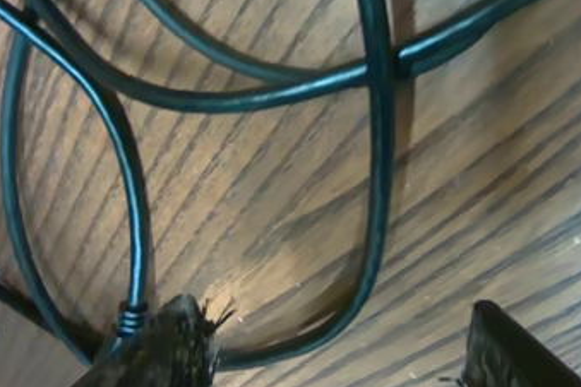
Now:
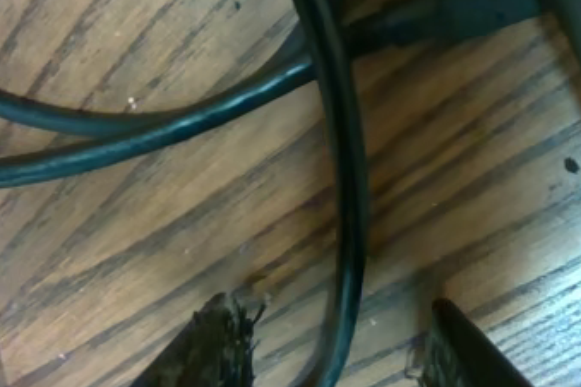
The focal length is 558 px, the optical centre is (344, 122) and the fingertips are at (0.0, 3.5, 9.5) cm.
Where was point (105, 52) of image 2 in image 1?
[344, 19]
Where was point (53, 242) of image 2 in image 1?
[295, 184]
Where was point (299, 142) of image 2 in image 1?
[506, 80]
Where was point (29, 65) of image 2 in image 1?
[284, 36]
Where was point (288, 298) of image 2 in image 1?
[497, 222]
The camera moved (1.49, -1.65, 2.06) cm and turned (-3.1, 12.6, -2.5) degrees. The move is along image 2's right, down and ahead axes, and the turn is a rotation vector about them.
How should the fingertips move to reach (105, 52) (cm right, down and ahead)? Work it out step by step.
Same point in image 1: (344, 19)
Lens distortion: small
With the camera's turn undone = (344, 19) rotated by (3.1, -12.6, 2.5) degrees = (224, -18)
Disparity in x = 224 - 105 = 119 px
Pixels from centre = 224 - 344 = -120 px
Depth = (focal length · move right - pixels from centre · move ahead) / disparity = (558 · 1.49 - (-120) · 2.06) / 119 = (831.42 - (-247.2)) / 119 = 1078.62 / 119 = 9.1 cm
Right of the camera = (x - centre x) · depth / focal length = (105 - 344) · 9.1 / 558 = -3.9 cm
Down from the camera = (y - centre y) · depth / focal length = (52 - 122) · 9.1 / 558 = -1.1 cm
From the fingertips = (right, down, depth) - fingertips = (-3.9, -1.1, 9.1) - (0.0, 3.5, 9.5) = (-3.9, -4.6, -0.4) cm
If I closed now, would that point be between the fingertips? no
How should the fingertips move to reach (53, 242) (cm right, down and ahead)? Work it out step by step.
Same point in image 1: (295, 184)
Lens distortion: small
With the camera's turn undone = (295, 184) rotated by (3.1, -12.6, 2.5) degrees = (165, 151)
Disparity in x = 165 - 53 = 112 px
Pixels from centre = 165 - 344 = -179 px
Depth = (focal length · move right - pixels from centre · move ahead) / disparity = (558 · 1.49 - (-179) · 2.06) / 112 = (831.42 - (-368.74)) / 112 = 1200.16 / 112 = 10.7 cm
Right of the camera = (x - centre x) · depth / focal length = (53 - 344) · 10.7 / 558 = -5.6 cm
Down from the camera = (y - centre y) · depth / focal length = (242 - 122) · 10.7 / 558 = 2.3 cm
From the fingertips = (right, down, depth) - fingertips = (-5.6, 2.3, 10.7) - (0.0, 3.5, 9.5) = (-5.6, -1.2, 1.2) cm
If I closed now, would that point be between the fingertips? no
